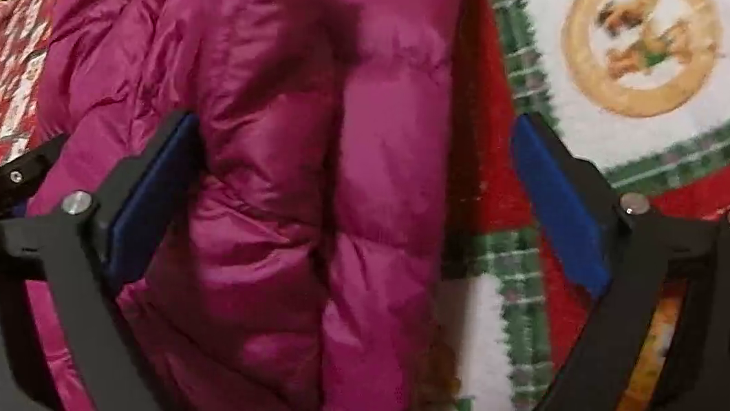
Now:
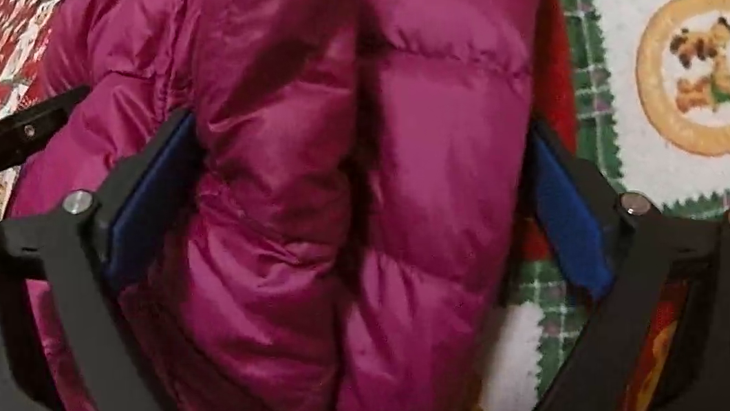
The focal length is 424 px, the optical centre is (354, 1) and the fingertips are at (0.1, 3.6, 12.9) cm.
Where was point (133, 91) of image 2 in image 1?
[115, 118]
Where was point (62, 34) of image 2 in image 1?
[50, 83]
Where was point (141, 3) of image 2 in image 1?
[120, 44]
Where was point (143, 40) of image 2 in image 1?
[124, 75]
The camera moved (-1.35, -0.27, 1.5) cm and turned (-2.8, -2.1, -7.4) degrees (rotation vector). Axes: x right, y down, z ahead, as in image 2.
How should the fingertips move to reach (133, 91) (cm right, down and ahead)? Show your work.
Match in image 1: (115, 118)
Lens distortion: too large to triangulate
Depth ≈ 11.9 cm
Right of the camera ≈ -7.0 cm
Down from the camera ≈ 2.9 cm
From the fingertips = (right, down, depth) − fingertips = (-7.0, 2.9, 11.9) − (0.1, 3.6, 12.9) = (-7.1, -0.7, -1.0) cm
Would the fingertips close on that exact spot? no
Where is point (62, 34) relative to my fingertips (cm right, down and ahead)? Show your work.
Match in image 1: (50, 83)
Lens distortion: too large to triangulate
Depth ≈ 16.1 cm
Right of the camera ≈ -13.4 cm
Down from the camera ≈ 1.5 cm
From the fingertips = (right, down, depth) − fingertips = (-13.4, 1.5, 16.1) − (0.1, 3.6, 12.9) = (-13.5, -2.1, 3.2) cm
Would the fingertips close on that exact spot? no
